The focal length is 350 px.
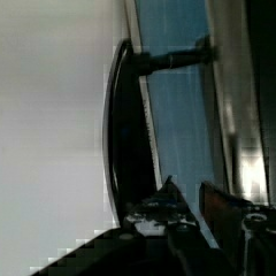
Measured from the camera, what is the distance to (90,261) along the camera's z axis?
0.298 feet

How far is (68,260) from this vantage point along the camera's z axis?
0.092 m

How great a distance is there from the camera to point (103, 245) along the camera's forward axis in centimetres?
10.0

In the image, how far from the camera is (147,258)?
0.350 feet

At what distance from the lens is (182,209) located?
0.135 m
